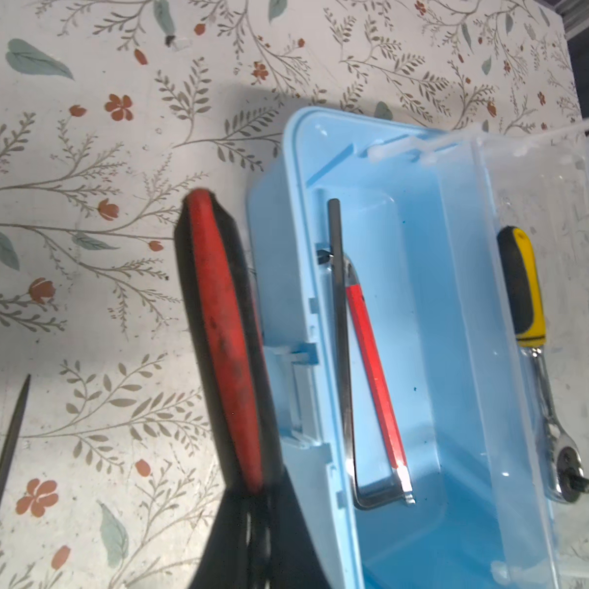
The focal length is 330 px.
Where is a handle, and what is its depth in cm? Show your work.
Pixel: (516, 250)
Edges: (511, 226), (534, 347)
Apparent size = sqrt((534 - 511)^2 + (347 - 226)^2) = 123 px
True size ≈ 6.8 cm
Depth = focal length * true size / apparent size = 330 * 6.8 / 123 = 18.2 cm
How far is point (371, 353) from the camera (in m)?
0.242
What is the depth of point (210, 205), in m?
0.072
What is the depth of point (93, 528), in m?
0.166
